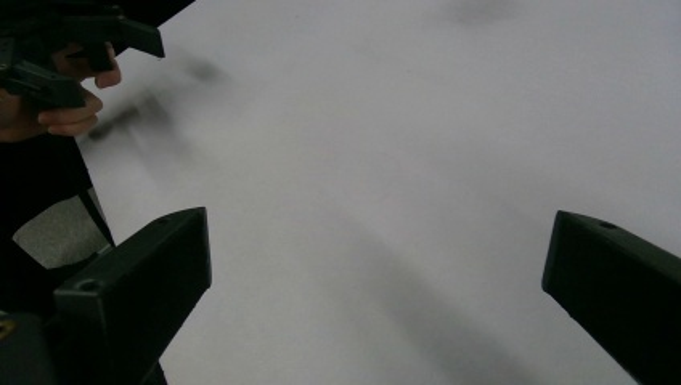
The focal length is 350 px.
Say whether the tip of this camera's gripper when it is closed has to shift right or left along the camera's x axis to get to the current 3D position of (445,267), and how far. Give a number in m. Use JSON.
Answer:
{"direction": "right", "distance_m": 0.045}

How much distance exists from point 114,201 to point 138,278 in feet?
0.970

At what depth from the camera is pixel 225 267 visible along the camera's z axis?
22.9 centimetres

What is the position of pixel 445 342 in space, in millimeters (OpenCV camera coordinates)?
(48, 69, 159)

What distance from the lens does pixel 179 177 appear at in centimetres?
30.0

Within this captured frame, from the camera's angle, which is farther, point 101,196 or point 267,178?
point 101,196

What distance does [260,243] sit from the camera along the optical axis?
229mm

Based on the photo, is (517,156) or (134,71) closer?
(517,156)

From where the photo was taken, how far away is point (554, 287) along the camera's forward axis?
0.088 metres

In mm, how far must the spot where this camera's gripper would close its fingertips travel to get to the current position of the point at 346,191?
115

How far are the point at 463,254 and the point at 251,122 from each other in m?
0.211

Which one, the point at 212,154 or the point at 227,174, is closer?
the point at 227,174

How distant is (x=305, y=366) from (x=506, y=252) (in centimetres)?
11.5

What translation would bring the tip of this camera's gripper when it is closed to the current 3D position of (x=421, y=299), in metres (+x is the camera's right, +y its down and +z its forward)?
(0.032, 0.047, 0.061)

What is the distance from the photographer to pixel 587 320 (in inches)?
3.10

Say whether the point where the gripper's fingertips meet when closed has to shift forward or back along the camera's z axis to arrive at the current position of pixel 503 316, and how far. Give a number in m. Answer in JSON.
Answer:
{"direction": "forward", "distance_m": 0.044}

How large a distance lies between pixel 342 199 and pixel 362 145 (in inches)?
1.75

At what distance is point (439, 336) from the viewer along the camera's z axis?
0.529 feet

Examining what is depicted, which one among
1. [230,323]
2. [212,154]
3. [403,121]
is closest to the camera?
[230,323]

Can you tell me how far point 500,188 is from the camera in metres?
0.190

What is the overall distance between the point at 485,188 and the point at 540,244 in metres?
0.041

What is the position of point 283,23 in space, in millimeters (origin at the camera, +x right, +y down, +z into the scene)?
(-62, -187, 385)

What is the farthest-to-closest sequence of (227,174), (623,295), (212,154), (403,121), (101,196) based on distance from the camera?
1. (101,196)
2. (212,154)
3. (227,174)
4. (403,121)
5. (623,295)

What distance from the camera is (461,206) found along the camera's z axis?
0.192 meters

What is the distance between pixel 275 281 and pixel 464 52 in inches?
8.30

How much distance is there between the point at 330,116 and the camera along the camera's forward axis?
0.273 m

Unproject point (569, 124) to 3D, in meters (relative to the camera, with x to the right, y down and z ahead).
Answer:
(0.129, -0.038, 0.195)
